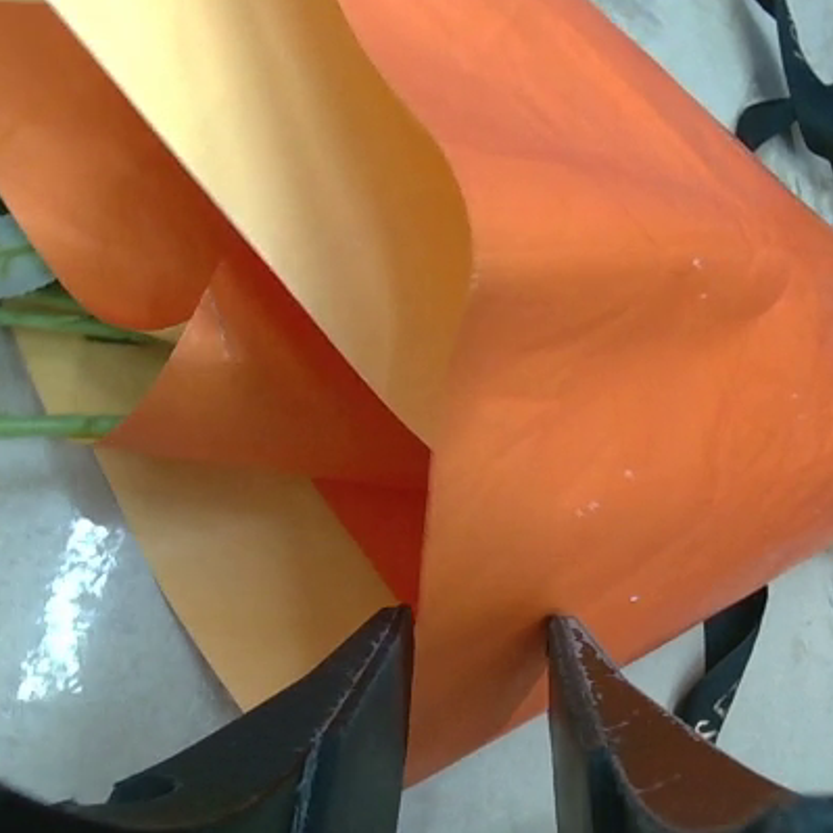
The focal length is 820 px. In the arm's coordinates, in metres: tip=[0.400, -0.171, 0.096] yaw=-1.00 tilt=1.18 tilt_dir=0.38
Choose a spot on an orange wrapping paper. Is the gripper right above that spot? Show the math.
Orange wrapping paper: at (491, 291)
Spot straight below the gripper: (480, 631)
Error right in the image ≈ -0.013 m
Error up in the image ≈ 0.048 m
Image right, in the arm's axes = (cos(yaw), sin(yaw)) = (cos(-1.00), sin(-1.00)) = (0.540, -0.841)
Image up, in the arm's axes = (-sin(yaw), cos(yaw)) = (0.841, 0.540)
Move = error right × image right + error up × image up = -0.013 × (0.540, -0.841) + 0.048 × (0.841, 0.540) = (0.033, 0.037) m
Goal = tip + move = (0.400, -0.171) + (0.033, 0.037) = (0.433, -0.134) m
Length of the move = √(0.033² + 0.037²) = 0.050 m
Lined up (within 0.02 m)? 0.050 ≥ 0.02, so no
